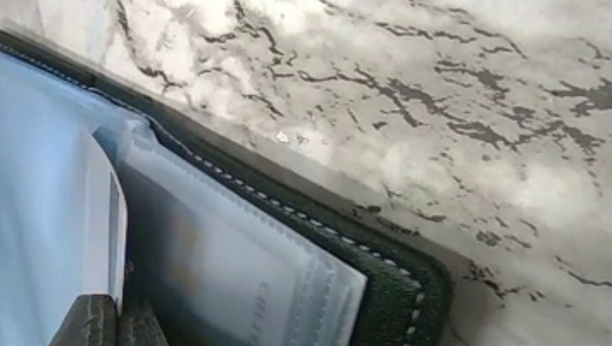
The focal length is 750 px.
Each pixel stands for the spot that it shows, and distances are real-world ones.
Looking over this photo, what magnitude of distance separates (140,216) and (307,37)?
0.055 meters

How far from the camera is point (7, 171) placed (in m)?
0.195

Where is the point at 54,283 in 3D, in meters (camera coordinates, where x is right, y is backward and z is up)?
(-0.065, -0.185, -0.029)

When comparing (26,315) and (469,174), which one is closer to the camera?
(469,174)

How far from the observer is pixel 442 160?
0.113 m

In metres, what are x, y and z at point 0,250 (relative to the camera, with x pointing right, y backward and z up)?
(-0.088, -0.204, -0.022)

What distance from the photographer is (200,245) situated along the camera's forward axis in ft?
0.473

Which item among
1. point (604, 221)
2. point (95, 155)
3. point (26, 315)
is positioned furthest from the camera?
point (26, 315)

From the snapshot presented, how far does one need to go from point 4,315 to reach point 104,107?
85 millimetres

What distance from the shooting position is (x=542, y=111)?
0.337 feet

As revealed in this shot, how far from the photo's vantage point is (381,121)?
0.392ft

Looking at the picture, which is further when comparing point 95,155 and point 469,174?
point 95,155

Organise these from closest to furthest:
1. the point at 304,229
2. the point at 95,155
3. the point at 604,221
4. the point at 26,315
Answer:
the point at 604,221 → the point at 304,229 → the point at 95,155 → the point at 26,315

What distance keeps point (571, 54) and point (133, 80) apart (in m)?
0.095

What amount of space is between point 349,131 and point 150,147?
0.047 meters

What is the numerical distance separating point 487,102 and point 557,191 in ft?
0.049

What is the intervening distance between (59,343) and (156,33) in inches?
2.92

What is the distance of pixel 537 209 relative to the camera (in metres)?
0.104

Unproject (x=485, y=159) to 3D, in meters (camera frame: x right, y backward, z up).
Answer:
(0.023, -0.109, 0.002)

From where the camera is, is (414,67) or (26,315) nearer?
(414,67)

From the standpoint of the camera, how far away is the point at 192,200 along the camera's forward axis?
0.145m

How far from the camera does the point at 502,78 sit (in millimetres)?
106

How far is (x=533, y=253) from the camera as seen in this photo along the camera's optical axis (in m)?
0.105
